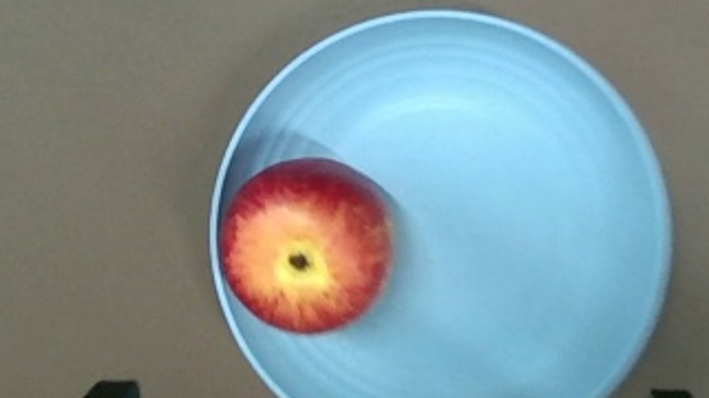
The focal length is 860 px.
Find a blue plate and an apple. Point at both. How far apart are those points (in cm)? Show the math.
Blue plate: pixel (517, 171), depth: about 38.8 cm
Apple: pixel (305, 226), depth: about 33.8 cm
Difference in the image plane: about 8.9 cm
Depth difference = 38.8 - 33.8 = 5.0 cm
Straight-line distance = sqrt(difference in the image plane^2 + depth difference^2) = sqrt(8.9^2 + 5.0^2) = 10.2 cm
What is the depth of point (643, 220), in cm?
37.8
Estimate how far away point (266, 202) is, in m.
0.343
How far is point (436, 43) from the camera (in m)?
0.381
